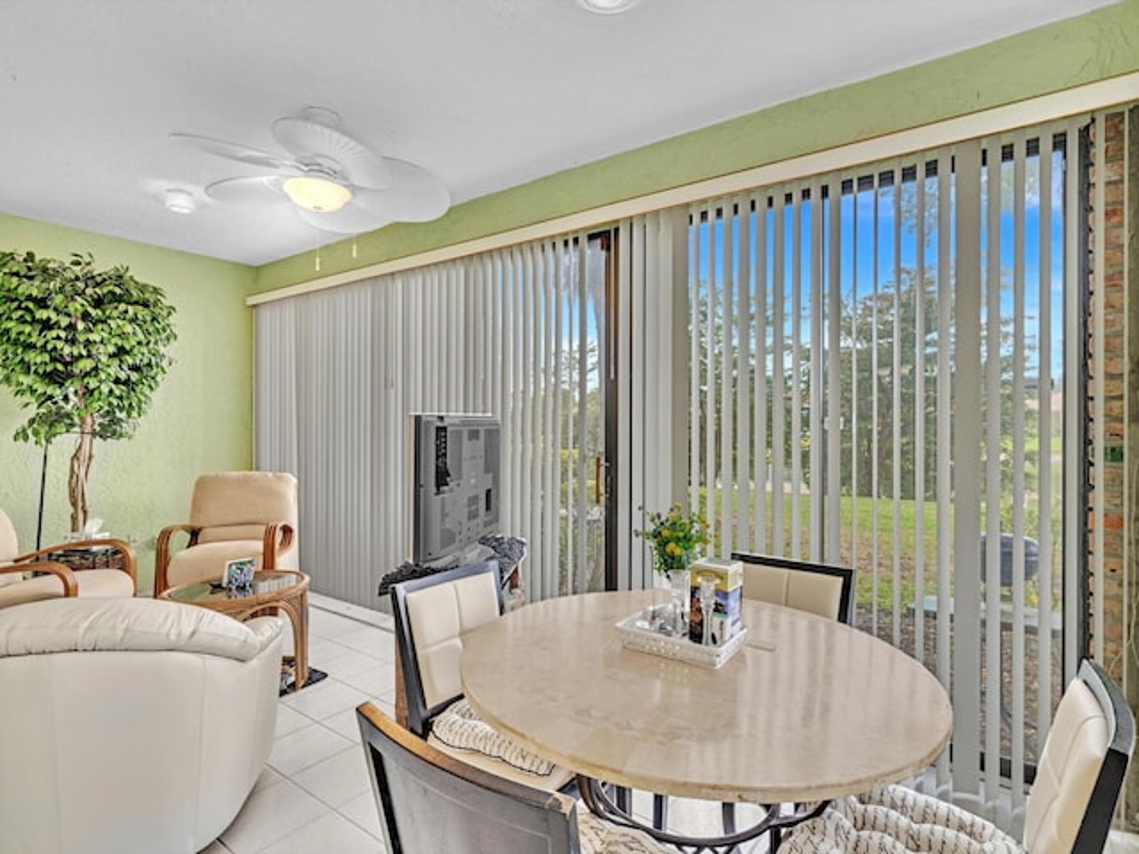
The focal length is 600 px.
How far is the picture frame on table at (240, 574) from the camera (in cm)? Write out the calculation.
Opposite edges: (222, 572), (255, 572)
Real size ≈ 16.4 cm
Size in the image = 255 - 222 = 33 px
Distance from the camera = focal length * real size / size in the image = 600 * 16.4 / 33 = 298.2 cm
